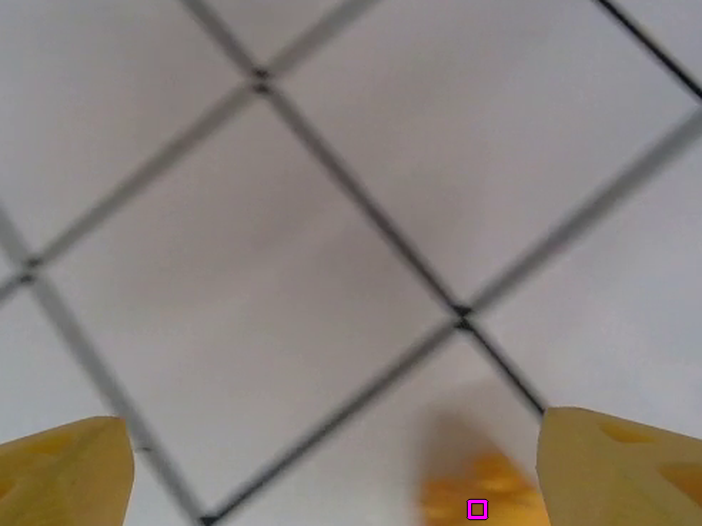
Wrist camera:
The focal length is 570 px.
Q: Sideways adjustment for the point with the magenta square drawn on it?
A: Right by 3.7cm.
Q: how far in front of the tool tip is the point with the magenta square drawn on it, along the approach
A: Approximately 2.5cm.
